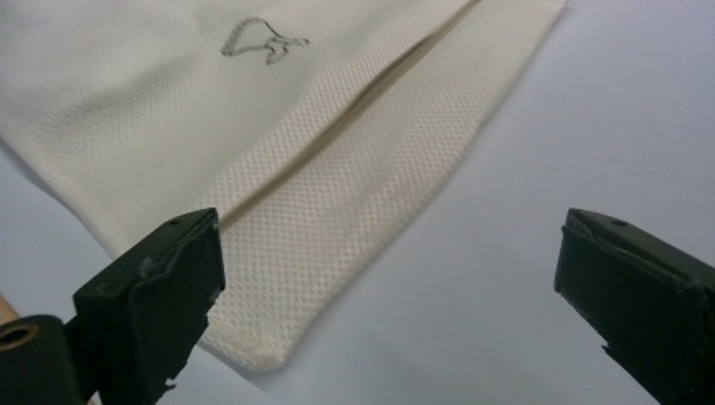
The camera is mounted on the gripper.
Report the depth value at the zipper at column 354, row 102. Measure in cm. Return JSON.
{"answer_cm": 24.7}
Of pixel column 137, row 26 and pixel column 397, row 367, which lies nearer to the camera? Return JSON.
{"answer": "pixel column 397, row 367"}
What's the depth of pixel column 449, row 294 in this frame? Measure in cm. Return JSON.
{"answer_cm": 17.2}
i need the depth for pixel column 449, row 83
Measure in cm. Return JSON.
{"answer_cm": 25.0}
Between pixel column 373, row 304 and pixel column 660, row 382, what's closest to the camera? Return JSON.
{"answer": "pixel column 660, row 382"}
Find the depth of pixel column 220, row 174. Measure in cm. Return JSON.
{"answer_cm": 21.9}
Next, the distance between the zipper at column 354, row 102 and pixel column 137, row 26. Measure in cm. Return JSON.
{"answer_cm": 21.0}
